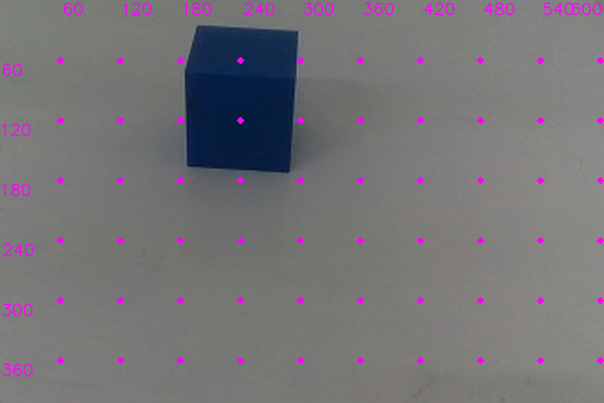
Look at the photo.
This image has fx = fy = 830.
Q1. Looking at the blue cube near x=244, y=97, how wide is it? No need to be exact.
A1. 5 centimetres

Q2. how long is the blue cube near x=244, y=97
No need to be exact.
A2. 7 centimetres

